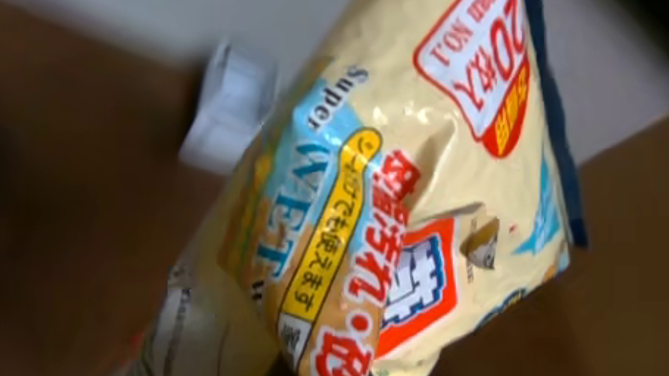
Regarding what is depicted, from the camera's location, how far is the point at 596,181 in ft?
3.154

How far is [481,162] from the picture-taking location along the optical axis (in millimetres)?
115

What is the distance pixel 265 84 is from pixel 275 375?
521mm

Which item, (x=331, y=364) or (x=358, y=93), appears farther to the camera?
(x=358, y=93)

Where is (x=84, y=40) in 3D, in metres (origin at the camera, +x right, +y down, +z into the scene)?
(-0.284, -0.168, 0.531)

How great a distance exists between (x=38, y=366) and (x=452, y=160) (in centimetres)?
39.3

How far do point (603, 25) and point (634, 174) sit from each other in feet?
1.155

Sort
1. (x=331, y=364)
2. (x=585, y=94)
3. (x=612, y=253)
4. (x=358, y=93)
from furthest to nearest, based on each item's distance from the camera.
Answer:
(x=612, y=253)
(x=585, y=94)
(x=358, y=93)
(x=331, y=364)

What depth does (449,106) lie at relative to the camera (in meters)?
0.108

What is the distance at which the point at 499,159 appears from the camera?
0.118 meters

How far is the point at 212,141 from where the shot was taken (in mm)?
544

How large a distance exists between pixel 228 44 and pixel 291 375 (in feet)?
1.708

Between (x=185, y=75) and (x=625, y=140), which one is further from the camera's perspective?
(x=625, y=140)

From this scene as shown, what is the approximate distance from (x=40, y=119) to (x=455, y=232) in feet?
1.546

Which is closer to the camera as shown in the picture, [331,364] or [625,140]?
[331,364]

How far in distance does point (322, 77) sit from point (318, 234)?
0.035m

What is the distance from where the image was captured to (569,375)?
0.885 meters

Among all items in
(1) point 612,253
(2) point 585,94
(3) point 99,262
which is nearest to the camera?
(3) point 99,262

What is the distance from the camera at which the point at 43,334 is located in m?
0.375

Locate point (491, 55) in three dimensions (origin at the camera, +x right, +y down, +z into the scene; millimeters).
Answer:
(36, -30, 112)

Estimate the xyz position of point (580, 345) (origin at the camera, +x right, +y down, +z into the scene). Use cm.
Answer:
(47.5, 30.7, 93.4)

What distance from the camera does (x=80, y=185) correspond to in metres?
0.452

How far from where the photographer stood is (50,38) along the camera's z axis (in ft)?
1.653
